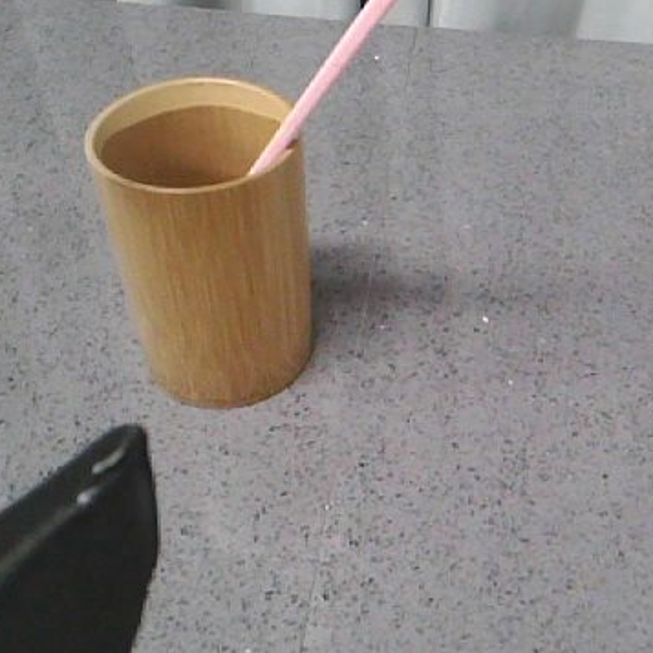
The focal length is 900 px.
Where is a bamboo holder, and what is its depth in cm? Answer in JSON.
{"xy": [211, 242], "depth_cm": 34.4}
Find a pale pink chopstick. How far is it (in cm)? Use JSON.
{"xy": [381, 0], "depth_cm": 29.8}
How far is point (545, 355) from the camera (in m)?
0.451
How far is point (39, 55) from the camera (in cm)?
63.4
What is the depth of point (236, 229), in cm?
34.5
